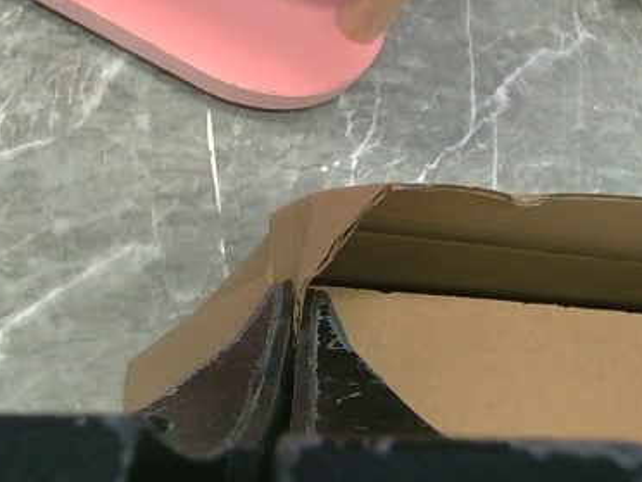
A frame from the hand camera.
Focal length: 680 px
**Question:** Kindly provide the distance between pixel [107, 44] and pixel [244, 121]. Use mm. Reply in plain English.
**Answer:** The estimated distance from pixel [244, 121] to pixel [107, 44] is 87 mm.

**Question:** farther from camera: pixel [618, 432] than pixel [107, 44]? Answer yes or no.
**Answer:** no

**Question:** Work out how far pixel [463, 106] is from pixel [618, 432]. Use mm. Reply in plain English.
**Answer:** The distance of pixel [463, 106] from pixel [618, 432] is about 329 mm.

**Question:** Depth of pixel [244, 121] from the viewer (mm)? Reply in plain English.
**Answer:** The distance from the camera to pixel [244, 121] is 396 mm.

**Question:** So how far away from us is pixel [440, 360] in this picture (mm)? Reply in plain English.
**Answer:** The camera is separated from pixel [440, 360] by 171 mm.

